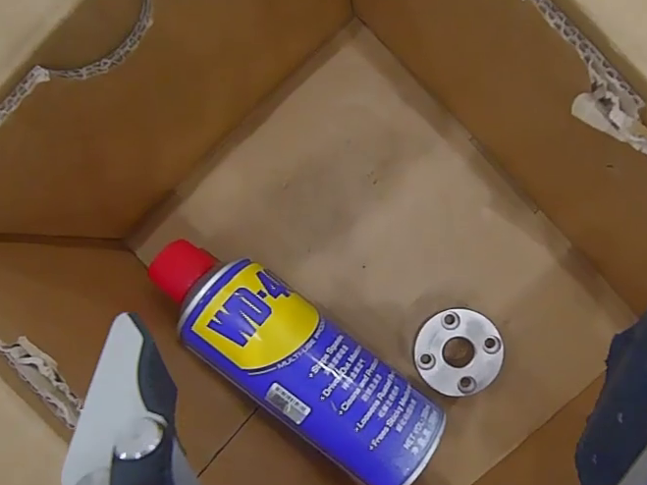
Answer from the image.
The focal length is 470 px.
> Which direction in the image, down or up, should the spray can @ 260,334 be moved toward the box @ 552,68?
(a) down
(b) up
(b) up
> Pick up or down. In the frame, which way is the round metal flange @ 457,345 from the box @ 552,68?
(a) down
(b) up
(a) down
> Horizontally in the photo, is the path from the round metal flange @ 457,345 to the spray can @ 260,334 to the right or to the left?
(a) right
(b) left
(b) left
> which direction does the spray can @ 260,334 need to be dragged to reach the box @ 552,68, right or left?
(a) left
(b) right
(b) right
> Is the spray can @ 260,334 narrow enough relative to a 4 inches gripper opening?
(a) Yes
(b) No
(a) Yes
